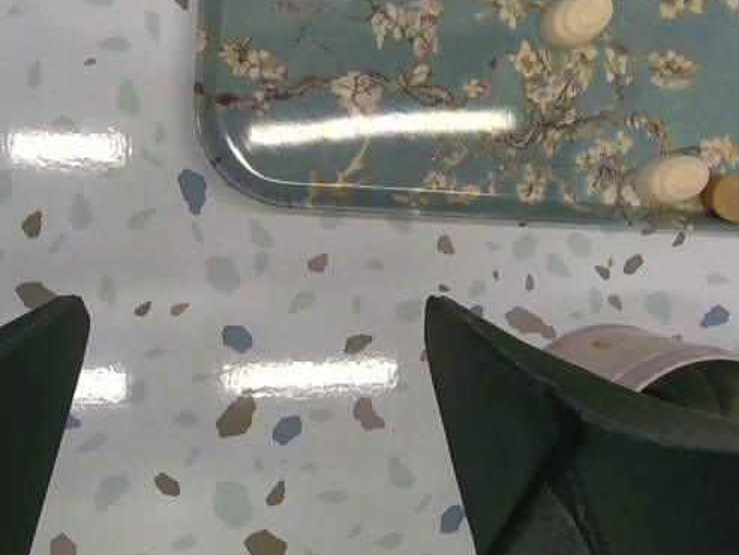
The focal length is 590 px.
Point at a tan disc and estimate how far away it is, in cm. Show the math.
Location: (730, 194)
Opposite edges: (728, 176), (728, 221)
Span in the image = 221 - 176 = 45 px
Real span: about 2.4 cm
Depth = focal length * real span / span in the image = 590 * 2.4 / 45 = 31.5 cm
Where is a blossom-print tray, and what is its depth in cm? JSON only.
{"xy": [376, 74], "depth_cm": 28.6}
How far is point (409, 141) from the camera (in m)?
0.289
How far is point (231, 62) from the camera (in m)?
0.275
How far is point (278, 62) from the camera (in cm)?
27.8
